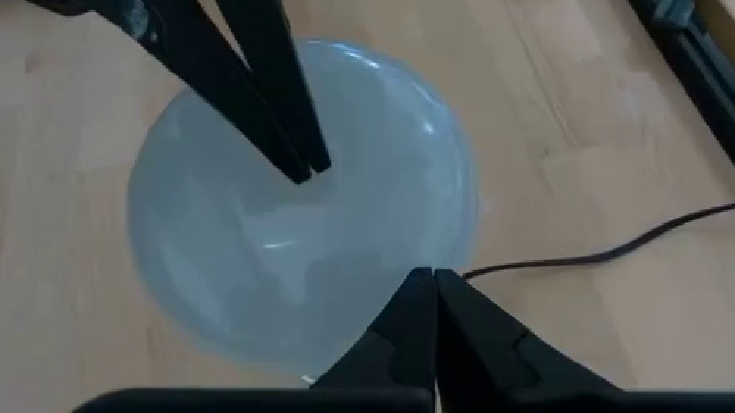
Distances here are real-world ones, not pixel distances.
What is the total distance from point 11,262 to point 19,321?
1.57 inches

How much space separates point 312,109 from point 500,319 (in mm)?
77

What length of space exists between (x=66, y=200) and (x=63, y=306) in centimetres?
7.2

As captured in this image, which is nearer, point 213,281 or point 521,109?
point 213,281

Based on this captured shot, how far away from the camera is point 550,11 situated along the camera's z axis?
38.5 centimetres

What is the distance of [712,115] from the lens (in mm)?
326

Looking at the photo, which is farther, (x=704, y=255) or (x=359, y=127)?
(x=704, y=255)

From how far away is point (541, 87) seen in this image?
348mm

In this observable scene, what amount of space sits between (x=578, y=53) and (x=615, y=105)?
53 millimetres

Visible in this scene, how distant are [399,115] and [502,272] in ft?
0.559

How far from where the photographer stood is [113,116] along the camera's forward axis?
1.128 ft

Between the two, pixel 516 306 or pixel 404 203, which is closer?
pixel 404 203

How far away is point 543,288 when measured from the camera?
278mm

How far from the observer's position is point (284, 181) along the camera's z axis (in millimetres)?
143

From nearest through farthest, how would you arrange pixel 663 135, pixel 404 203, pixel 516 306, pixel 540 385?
pixel 540 385 < pixel 404 203 < pixel 516 306 < pixel 663 135

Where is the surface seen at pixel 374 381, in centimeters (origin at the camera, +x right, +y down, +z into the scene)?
(0.1, 2.2, 5.9)

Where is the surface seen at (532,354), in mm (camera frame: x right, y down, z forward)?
(23, 21, 66)

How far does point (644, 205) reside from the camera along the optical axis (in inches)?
11.88

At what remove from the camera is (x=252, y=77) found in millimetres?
123

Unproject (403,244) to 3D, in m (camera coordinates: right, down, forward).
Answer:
(0.010, 0.011, 0.136)

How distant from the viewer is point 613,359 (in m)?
0.258

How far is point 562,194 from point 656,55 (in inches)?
6.14

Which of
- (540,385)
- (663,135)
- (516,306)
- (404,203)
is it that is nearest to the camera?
(540,385)
